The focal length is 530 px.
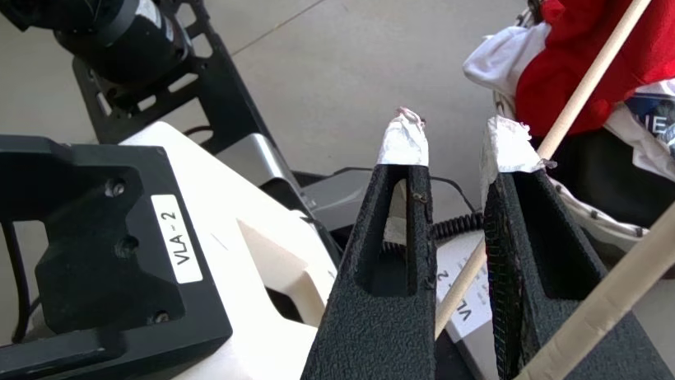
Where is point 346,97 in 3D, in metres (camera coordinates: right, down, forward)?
(0.022, -0.186, 1.065)

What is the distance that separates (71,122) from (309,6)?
0.62 meters

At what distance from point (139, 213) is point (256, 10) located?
1091 mm

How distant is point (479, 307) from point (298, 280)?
28.3 cm

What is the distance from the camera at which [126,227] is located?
0.725 ft

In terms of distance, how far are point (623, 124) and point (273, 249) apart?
394 mm

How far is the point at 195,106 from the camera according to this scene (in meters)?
0.56

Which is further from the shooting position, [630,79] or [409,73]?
[409,73]

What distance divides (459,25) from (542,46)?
0.48 m

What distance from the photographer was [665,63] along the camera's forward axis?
1.373ft

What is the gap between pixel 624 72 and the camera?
17.45 inches

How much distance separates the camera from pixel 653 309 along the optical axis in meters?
0.76

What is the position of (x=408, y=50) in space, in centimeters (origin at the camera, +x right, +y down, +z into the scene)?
(14.5, -28.1, 104.8)

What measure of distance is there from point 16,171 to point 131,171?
0.129ft

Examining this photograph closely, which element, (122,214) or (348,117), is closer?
(122,214)

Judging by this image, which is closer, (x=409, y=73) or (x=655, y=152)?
(x=655, y=152)

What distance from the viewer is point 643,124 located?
50.8 cm

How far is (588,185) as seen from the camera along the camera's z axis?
533mm

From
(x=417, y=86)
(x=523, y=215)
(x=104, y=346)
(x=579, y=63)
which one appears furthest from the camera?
(x=417, y=86)

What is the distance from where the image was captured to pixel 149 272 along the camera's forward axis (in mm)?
210

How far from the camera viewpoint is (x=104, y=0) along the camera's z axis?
48.2 cm

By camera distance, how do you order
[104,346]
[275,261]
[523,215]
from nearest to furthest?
[523,215], [104,346], [275,261]

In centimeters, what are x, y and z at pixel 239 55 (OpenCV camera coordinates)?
(-21.4, -30.0, 120.4)
